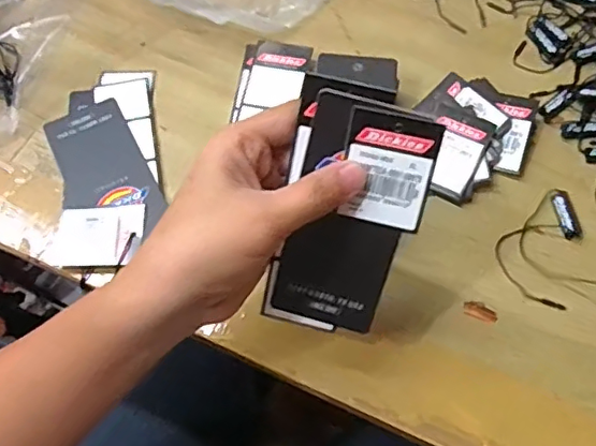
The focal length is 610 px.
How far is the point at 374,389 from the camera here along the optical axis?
0.317 m

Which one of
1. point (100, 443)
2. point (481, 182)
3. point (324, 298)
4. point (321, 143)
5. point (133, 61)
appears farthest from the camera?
point (100, 443)

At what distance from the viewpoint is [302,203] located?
24.3 cm

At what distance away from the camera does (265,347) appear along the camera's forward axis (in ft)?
1.076

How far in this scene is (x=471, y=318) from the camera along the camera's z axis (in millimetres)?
337

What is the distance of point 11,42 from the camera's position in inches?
15.69

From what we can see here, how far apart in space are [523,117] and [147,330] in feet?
0.859

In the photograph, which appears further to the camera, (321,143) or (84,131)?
(84,131)

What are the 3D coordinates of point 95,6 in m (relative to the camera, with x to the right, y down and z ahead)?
(-0.142, -0.151, 0.421)

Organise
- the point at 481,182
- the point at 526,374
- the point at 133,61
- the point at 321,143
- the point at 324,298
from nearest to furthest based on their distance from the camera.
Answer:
the point at 321,143 < the point at 324,298 < the point at 526,374 < the point at 481,182 < the point at 133,61

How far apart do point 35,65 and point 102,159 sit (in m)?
0.084

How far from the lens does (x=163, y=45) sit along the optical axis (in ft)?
1.381

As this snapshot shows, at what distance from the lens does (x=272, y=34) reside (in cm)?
41.4

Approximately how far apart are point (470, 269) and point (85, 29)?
11.88 inches

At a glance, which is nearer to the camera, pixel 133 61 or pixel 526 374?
pixel 526 374

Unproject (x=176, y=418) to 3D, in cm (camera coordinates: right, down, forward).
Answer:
(-10.6, 17.1, 52.6)

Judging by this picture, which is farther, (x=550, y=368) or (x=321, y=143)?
(x=550, y=368)

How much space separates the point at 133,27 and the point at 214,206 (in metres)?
0.246

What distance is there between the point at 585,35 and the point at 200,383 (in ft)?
1.344

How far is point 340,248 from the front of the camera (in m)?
0.277

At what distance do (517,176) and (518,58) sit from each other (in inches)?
3.69

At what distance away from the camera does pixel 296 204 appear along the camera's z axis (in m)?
0.242

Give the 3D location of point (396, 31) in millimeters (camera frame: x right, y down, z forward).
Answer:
(69, -134, 424)
